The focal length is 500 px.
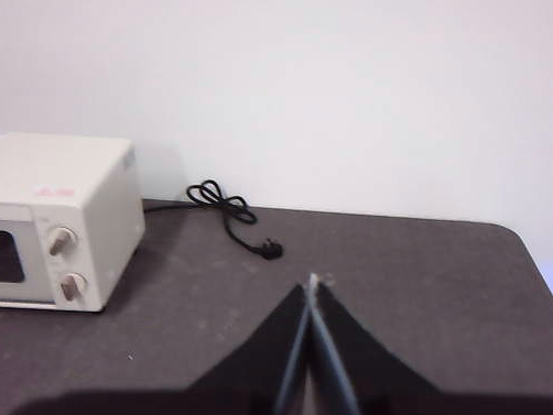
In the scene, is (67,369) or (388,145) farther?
(388,145)

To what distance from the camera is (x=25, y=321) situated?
734 millimetres

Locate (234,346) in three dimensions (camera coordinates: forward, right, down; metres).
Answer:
(0.708, -0.059, 0.195)

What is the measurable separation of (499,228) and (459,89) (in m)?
0.313

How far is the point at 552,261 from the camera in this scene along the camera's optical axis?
1.040 metres

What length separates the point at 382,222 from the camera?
98.9cm

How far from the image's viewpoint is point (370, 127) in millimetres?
905

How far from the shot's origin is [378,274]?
847 millimetres

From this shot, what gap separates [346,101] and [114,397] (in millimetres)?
863

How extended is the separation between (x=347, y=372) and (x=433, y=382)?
0.642 metres

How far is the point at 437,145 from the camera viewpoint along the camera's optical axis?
912 millimetres

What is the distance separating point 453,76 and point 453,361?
47.3 cm

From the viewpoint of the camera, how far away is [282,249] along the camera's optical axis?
89.9 cm

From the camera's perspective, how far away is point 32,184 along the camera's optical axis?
2.173 ft

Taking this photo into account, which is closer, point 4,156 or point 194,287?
point 4,156

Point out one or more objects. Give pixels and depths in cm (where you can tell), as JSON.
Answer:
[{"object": "cord", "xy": [231, 211]}, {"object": "oven", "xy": [40, 220], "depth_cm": 64.2}]

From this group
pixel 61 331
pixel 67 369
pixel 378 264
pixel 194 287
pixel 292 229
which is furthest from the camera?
pixel 292 229

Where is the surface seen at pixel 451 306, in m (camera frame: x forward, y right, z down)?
(0.783, 0.280, 0.159)
